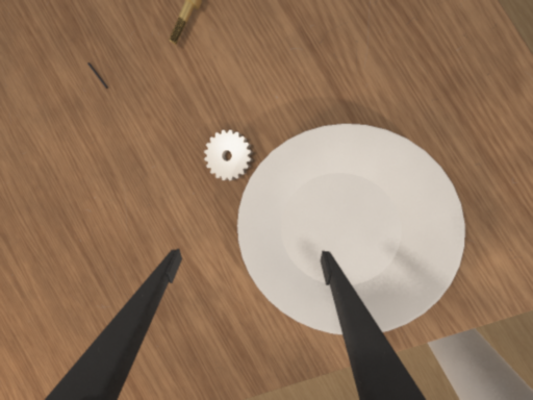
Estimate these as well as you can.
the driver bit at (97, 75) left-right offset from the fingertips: 212 millimetres left
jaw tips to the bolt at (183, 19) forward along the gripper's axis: 216 millimetres
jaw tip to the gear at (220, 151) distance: 155 millimetres
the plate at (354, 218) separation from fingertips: 139 millimetres
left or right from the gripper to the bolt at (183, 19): left
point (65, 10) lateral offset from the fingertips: 259 millimetres left
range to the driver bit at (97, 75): 303 millimetres
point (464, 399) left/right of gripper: right
